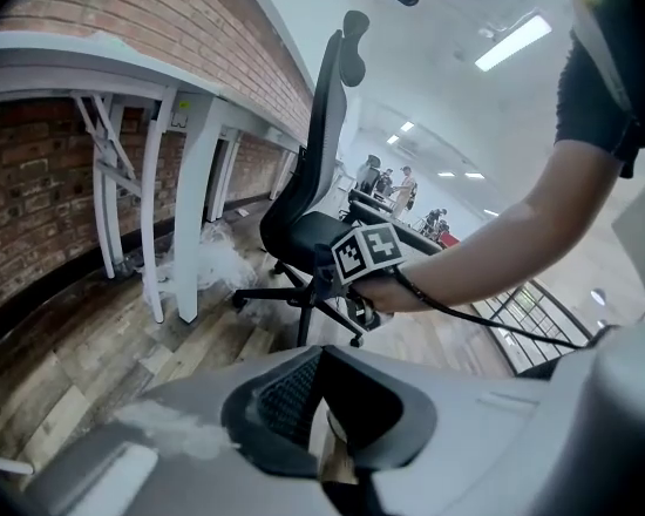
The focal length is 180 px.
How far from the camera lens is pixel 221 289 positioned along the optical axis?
773 mm

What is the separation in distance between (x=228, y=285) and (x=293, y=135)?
733 millimetres

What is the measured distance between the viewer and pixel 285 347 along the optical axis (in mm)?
702

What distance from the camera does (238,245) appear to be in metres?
1.140

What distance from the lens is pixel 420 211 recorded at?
4.928 meters

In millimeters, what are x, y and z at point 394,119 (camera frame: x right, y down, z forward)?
(1967, -3763, 3902)

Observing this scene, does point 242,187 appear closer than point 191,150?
No

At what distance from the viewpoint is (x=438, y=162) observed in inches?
165.37

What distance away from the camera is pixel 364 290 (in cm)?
26.7

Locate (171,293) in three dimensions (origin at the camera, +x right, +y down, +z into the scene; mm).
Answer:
(-636, 151, 603)

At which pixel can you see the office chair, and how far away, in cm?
(309, 191), 44.4 cm

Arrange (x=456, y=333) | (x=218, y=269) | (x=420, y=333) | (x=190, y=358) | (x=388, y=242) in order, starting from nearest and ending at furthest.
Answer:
(x=388, y=242) < (x=190, y=358) < (x=218, y=269) < (x=420, y=333) < (x=456, y=333)

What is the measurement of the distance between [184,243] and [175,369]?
425 millimetres

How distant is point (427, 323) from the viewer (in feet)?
4.624

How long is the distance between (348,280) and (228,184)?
1.309 m

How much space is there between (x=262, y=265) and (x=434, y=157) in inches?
218.15

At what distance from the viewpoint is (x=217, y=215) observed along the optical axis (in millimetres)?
1226

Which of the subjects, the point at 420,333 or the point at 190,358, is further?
the point at 420,333
